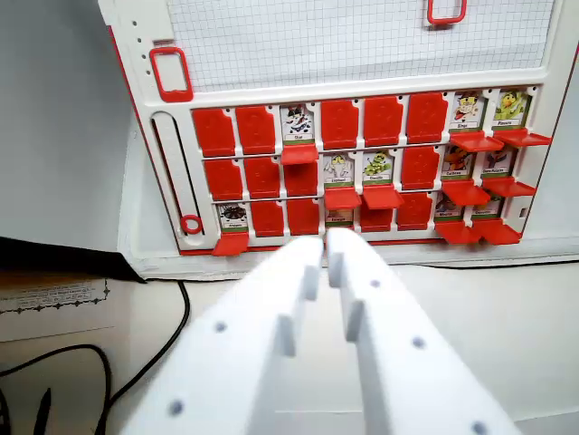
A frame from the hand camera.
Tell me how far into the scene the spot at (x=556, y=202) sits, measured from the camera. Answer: Around 276 mm.
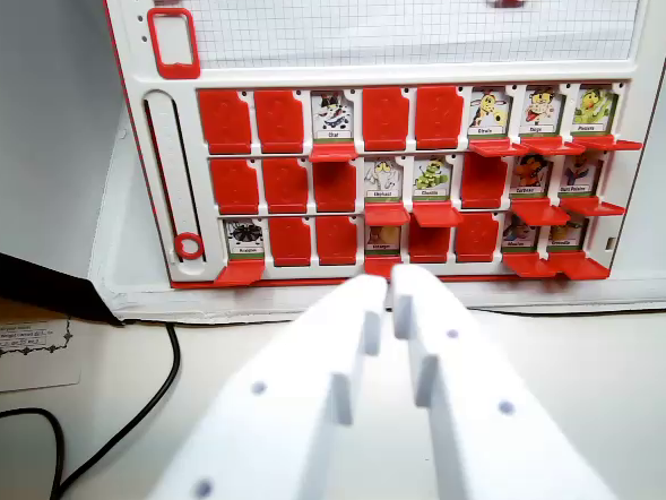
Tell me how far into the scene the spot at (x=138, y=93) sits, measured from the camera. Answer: Around 223 mm.
